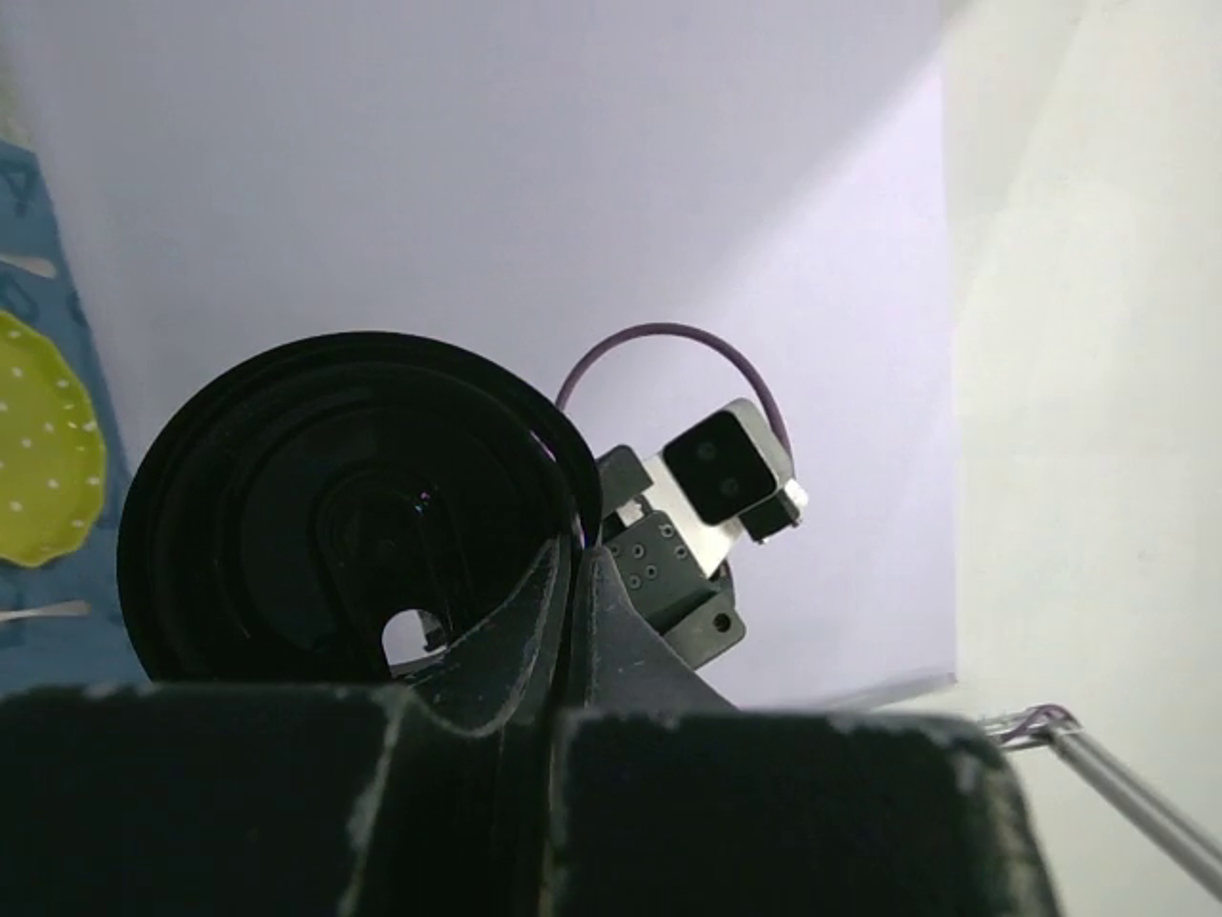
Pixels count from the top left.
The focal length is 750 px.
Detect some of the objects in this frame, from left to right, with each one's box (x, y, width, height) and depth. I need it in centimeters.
1. yellow polka dot plate: [0, 311, 105, 256], 61.5 cm
2. blue placemat: [0, 141, 145, 552], 61.6 cm

